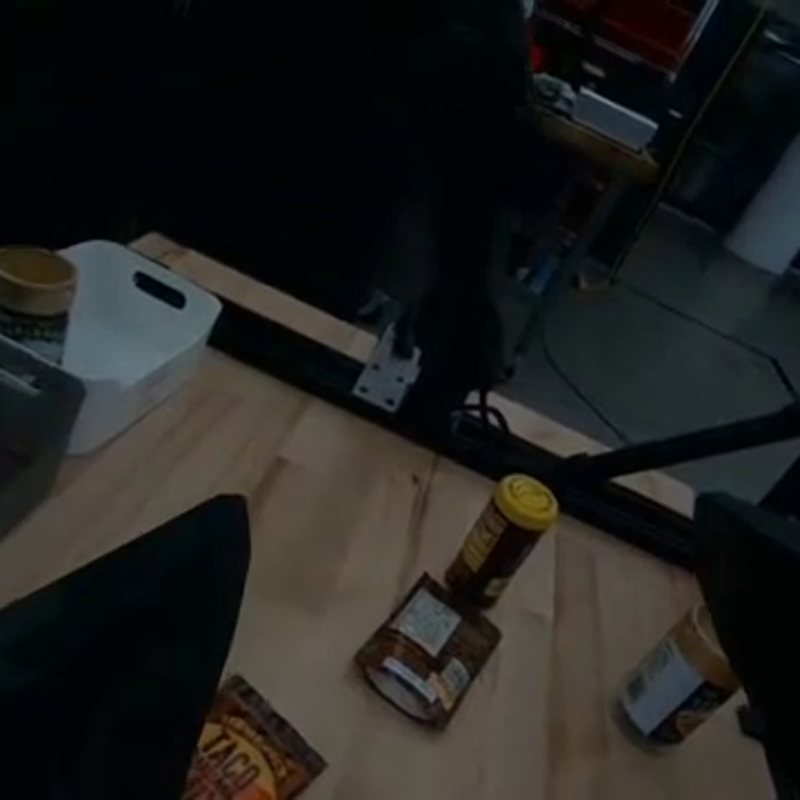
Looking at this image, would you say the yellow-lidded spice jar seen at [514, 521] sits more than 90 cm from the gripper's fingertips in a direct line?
no

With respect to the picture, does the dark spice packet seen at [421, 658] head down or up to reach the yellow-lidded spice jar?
up

